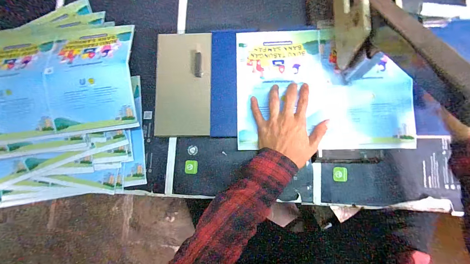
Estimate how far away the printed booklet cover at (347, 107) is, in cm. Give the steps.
Endpoints: (236, 89), (412, 89)
Real size ~ 32.1 cm
Apparent size = 412 - 236 = 176 px
Focal length ~ 230 px
Distance from the camera = focal length * real size / apparent size = 230 * 32.1 / 176 = 41.9 cm
